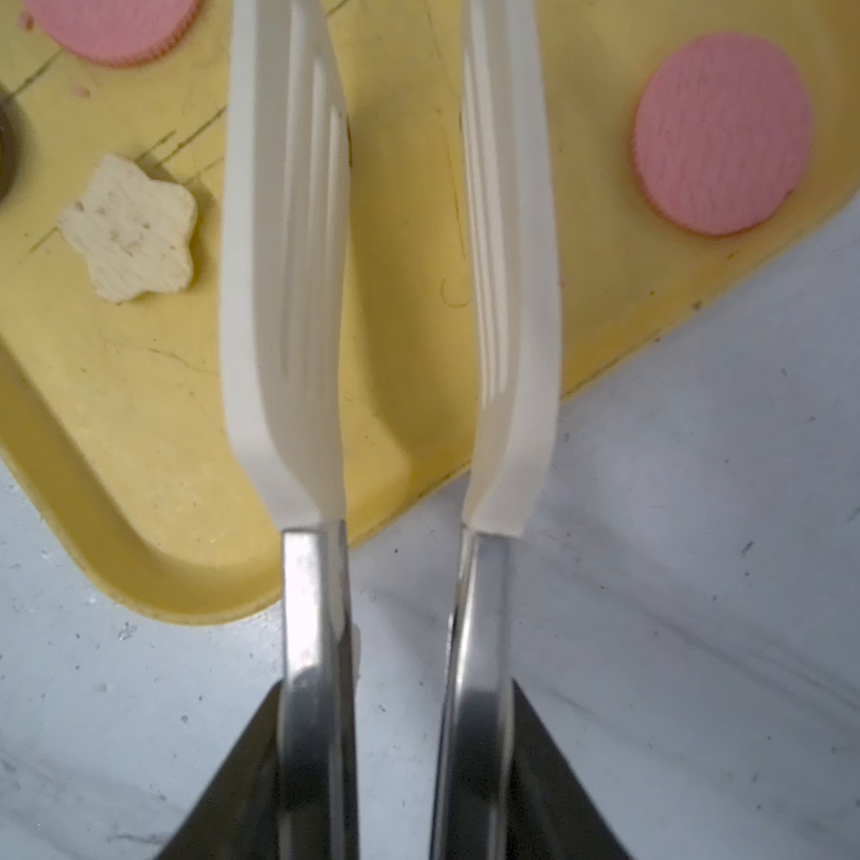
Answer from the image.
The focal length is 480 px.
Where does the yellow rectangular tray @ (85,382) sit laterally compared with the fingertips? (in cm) 7.9 cm left
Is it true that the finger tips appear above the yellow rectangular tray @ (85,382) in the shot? no
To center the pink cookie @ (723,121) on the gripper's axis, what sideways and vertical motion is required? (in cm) 8.0 cm right, then 9.8 cm up
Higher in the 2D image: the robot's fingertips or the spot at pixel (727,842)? the robot's fingertips
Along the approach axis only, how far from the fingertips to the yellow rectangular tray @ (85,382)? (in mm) 51 mm
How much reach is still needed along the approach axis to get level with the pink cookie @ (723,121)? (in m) 0.076 m
